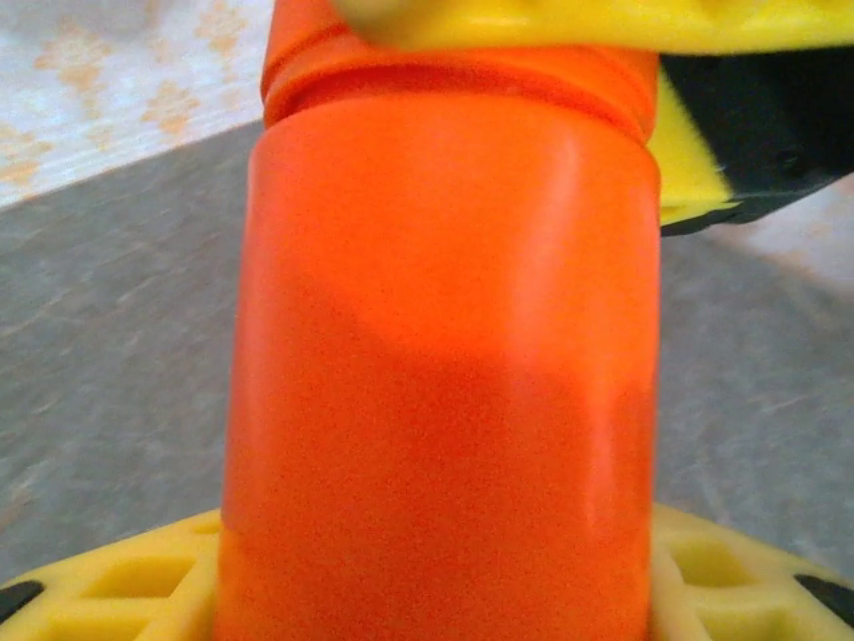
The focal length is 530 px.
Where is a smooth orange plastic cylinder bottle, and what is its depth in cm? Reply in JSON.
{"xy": [441, 464], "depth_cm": 5.1}
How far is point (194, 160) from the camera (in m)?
0.514
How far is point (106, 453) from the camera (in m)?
0.293
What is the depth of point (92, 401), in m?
0.314
